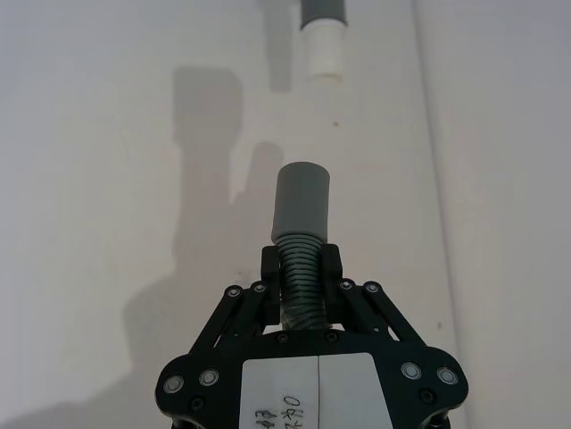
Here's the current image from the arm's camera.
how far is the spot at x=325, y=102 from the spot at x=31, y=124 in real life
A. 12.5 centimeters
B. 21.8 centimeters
B
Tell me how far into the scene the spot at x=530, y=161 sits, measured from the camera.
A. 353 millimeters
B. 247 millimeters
A
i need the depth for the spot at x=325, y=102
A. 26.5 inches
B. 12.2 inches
B
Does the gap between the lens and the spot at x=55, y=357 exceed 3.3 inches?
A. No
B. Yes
B
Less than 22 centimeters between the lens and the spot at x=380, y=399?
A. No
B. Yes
B
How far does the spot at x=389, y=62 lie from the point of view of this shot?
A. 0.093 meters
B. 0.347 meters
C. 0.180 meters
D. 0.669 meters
B
